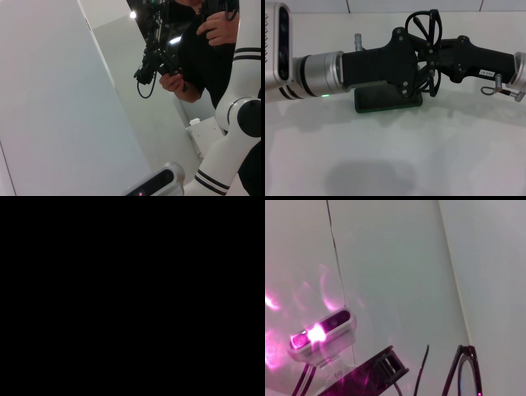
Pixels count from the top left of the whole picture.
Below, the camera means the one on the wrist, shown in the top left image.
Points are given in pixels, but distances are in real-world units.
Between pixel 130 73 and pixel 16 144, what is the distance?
1395 millimetres

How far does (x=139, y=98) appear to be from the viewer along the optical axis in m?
1.968

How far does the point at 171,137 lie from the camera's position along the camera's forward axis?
1.872 m

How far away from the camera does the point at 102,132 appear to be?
0.746 metres

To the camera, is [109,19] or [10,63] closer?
[10,63]

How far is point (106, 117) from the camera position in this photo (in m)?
0.759

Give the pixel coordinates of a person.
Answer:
(204, 49)

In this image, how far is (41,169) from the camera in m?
0.720

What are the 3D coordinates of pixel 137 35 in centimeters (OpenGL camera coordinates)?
(8.4, 55.4, -215.7)

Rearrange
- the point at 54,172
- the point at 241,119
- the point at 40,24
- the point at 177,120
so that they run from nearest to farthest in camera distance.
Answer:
1. the point at 241,119
2. the point at 54,172
3. the point at 40,24
4. the point at 177,120

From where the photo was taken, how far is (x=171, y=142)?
73.26 inches

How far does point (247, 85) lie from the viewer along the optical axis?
0.393m

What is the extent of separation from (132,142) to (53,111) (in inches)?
10.15

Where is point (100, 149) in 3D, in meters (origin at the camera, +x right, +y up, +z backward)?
(-0.079, -0.148, -0.732)

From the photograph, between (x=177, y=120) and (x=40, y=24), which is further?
(x=177, y=120)

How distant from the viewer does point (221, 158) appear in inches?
15.45

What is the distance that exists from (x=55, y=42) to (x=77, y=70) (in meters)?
0.124

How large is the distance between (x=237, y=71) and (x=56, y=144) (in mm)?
542
